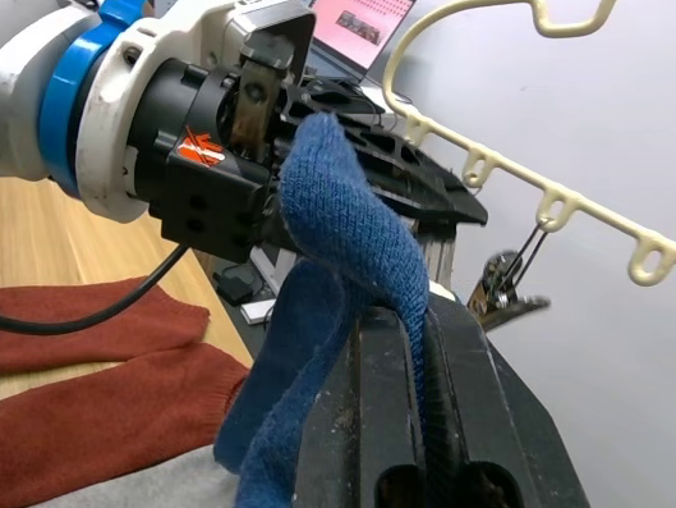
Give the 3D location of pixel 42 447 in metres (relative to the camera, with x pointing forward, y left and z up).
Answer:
(0.308, 0.178, -0.116)

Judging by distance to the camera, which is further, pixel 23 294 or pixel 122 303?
pixel 23 294

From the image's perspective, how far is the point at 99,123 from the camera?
0.152 meters

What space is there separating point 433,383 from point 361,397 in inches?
0.51

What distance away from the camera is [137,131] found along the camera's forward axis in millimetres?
159

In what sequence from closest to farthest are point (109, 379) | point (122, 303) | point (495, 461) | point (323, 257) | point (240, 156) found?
point (495, 461) → point (323, 257) → point (240, 156) → point (122, 303) → point (109, 379)

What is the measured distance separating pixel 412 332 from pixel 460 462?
0.027 m

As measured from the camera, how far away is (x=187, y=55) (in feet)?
0.559

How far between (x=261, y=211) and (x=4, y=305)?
12.28 inches

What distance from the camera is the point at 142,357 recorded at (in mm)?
382

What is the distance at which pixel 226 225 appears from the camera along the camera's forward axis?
0.166 metres

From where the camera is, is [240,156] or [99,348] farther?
[99,348]

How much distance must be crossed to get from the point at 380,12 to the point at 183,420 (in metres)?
1.145

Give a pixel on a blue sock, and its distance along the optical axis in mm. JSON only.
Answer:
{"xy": [338, 229], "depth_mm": 93}

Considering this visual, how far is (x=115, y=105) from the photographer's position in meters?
0.150

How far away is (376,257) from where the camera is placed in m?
0.090

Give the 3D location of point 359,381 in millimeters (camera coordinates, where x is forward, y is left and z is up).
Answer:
(68, -3, -17)

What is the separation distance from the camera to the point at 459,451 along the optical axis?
2.38 inches
